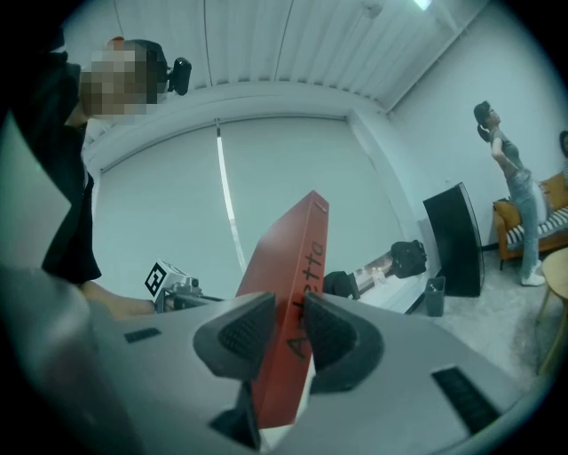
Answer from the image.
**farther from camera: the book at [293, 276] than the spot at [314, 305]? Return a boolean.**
true

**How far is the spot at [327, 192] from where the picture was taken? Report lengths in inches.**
about 49.2 inches

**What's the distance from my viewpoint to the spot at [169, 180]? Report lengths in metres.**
about 0.969 metres

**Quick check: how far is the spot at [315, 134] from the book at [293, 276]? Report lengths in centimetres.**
about 183.2 centimetres

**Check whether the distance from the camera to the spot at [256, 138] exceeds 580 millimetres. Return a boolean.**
true

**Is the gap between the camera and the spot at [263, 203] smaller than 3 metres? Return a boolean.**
true

